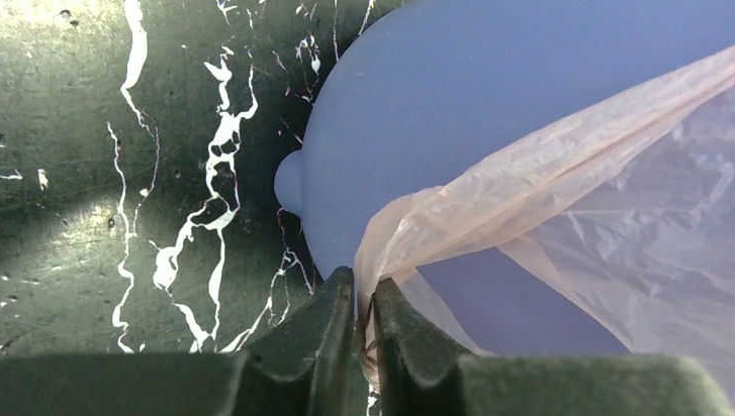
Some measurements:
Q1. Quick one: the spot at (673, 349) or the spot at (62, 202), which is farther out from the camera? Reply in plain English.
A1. My answer is the spot at (62, 202).

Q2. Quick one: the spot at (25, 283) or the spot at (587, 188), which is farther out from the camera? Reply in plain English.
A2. My answer is the spot at (25, 283).

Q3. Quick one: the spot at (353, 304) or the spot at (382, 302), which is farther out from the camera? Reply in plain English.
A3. My answer is the spot at (353, 304).

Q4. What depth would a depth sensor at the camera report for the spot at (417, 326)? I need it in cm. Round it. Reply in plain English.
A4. That's 9 cm.

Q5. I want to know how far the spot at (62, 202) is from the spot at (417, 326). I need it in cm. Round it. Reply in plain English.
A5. ~15 cm

